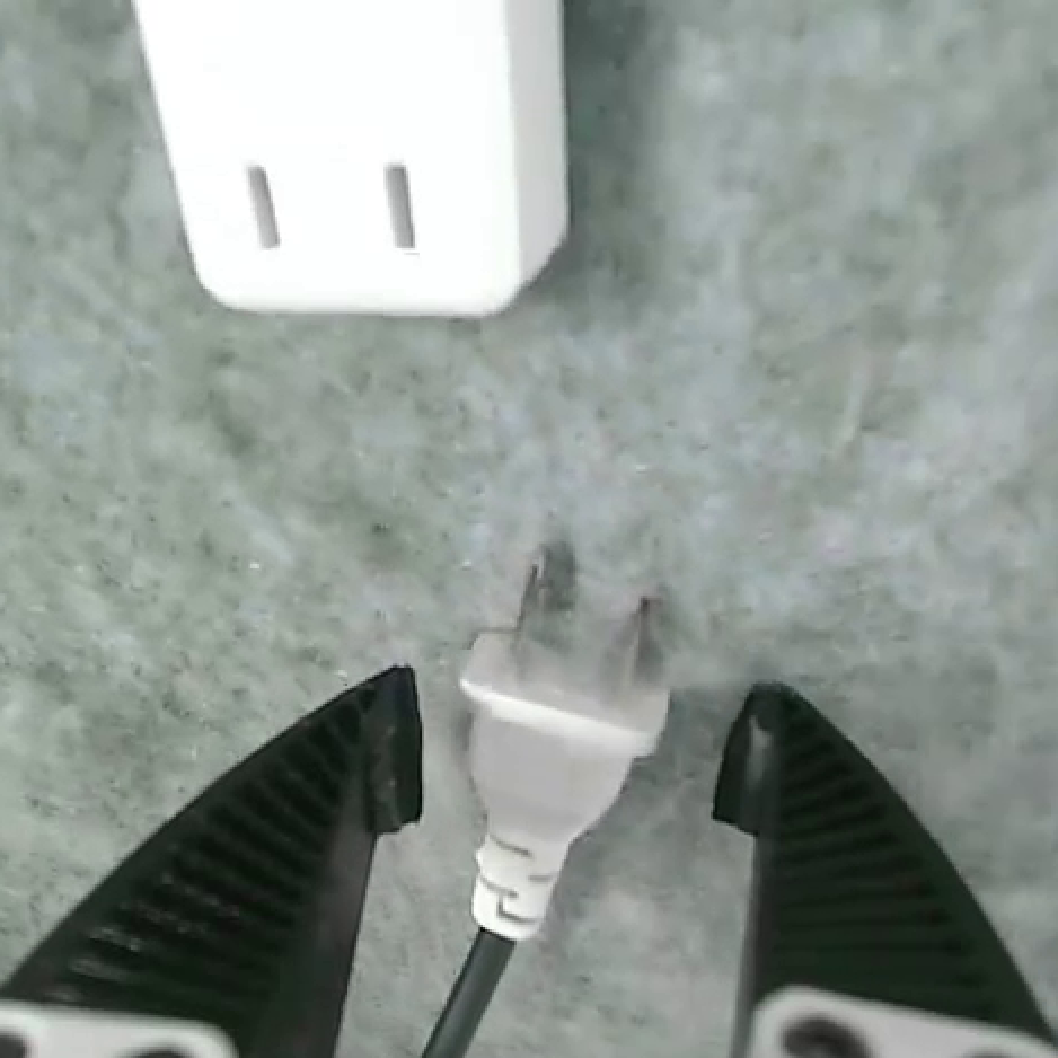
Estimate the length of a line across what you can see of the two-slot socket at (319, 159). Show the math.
Actual size ≈ 3.4 cm
Opposite edges: (170, 159), (567, 159)
Size in the image = 567 - 170 = 397 px
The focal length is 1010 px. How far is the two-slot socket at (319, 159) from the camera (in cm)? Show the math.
Distance = focal length × actual size / size in the image = 1010 × 3.4 / 397 = 8.6 cm
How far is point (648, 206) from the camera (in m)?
0.096
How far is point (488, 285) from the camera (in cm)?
8.4
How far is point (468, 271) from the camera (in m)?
0.085
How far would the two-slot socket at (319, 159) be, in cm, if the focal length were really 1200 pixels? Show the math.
Distance = focal length × actual size / size in the image = 1200 × 3.4 / 397 = 10.3 cm
